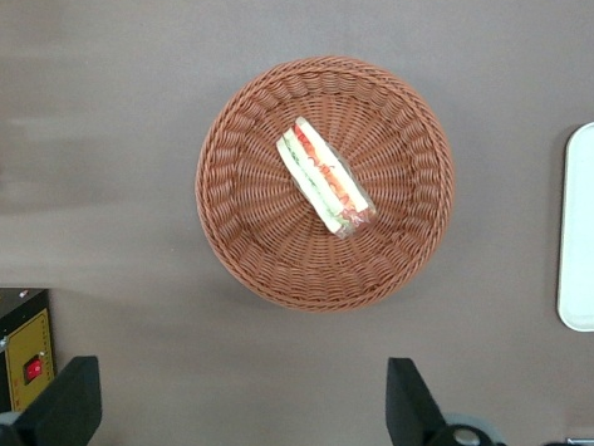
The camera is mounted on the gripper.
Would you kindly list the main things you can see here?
Wicker basket, wrapped sandwich, white tray-like object, yellow-and-black box with red switch, black gripper fingers, grey surface
how about the round reddish-brown basket at (225, 177), up or down from the gripper axis in the gripper cam?
Up, in the camera frame.
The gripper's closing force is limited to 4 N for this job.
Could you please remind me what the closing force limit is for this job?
4 N
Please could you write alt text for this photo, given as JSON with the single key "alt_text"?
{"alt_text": "Overhead view of a wrapped sandwich in a round woven basket on a grey surface, with black gripper fingers at the bottom edge."}
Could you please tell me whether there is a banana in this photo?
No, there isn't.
From the jaws, how far left or right is the sandwich at (324, 177)?
Roughly 5.7 cm to the right.
